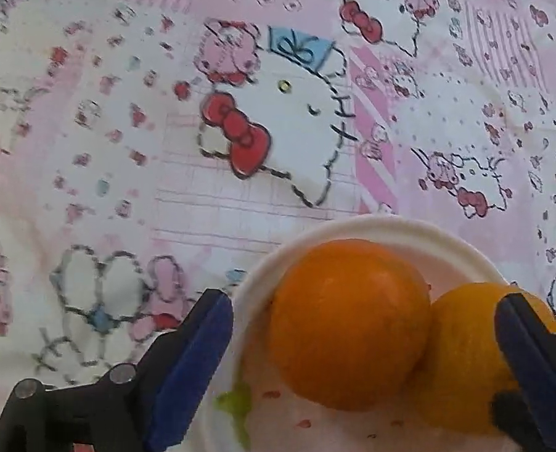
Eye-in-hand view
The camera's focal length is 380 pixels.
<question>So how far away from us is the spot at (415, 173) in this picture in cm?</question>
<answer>23.6 centimetres</answer>
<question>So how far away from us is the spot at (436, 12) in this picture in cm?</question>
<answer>28.9 centimetres</answer>
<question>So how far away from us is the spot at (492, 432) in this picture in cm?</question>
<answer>14.3 centimetres</answer>
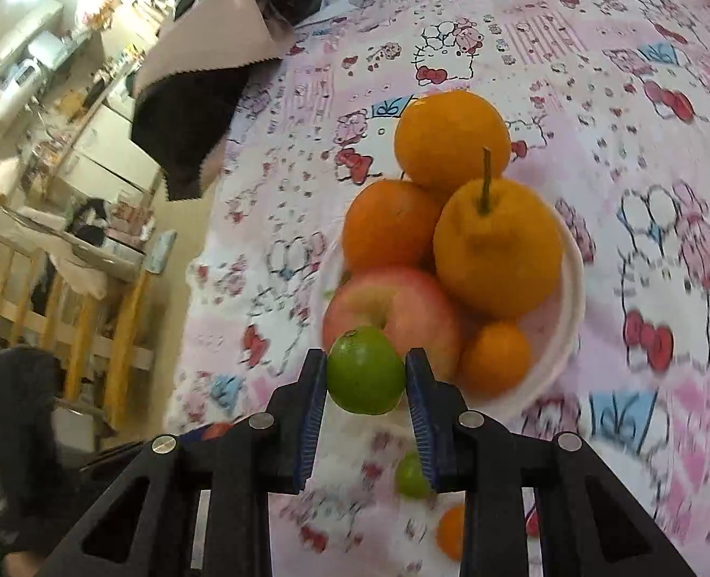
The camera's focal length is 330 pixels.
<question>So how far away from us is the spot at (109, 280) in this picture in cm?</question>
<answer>122.5 centimetres</answer>
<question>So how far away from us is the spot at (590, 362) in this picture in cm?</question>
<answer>16.3 centimetres</answer>
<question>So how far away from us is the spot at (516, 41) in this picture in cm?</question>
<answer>26.8 centimetres</answer>
